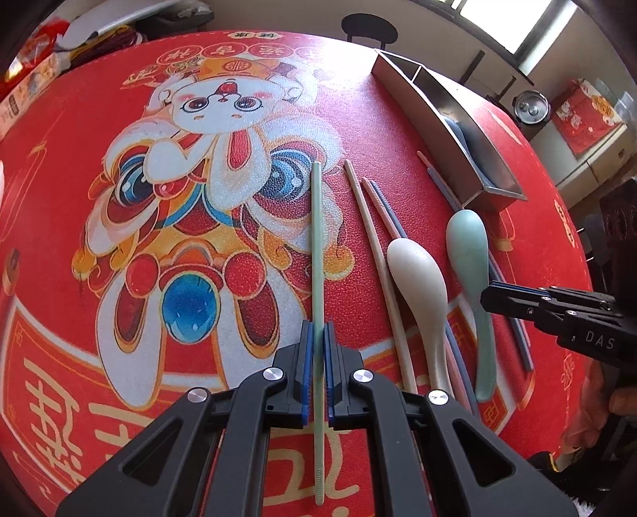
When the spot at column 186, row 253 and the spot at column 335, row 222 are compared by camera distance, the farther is the spot at column 335, row 222.
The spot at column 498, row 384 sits 14 centimeters from the camera.
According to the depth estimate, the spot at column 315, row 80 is 24 centimeters from the camera.
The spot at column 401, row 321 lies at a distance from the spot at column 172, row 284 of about 14 centimeters.
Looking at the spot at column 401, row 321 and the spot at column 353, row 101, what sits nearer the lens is the spot at column 401, row 321.
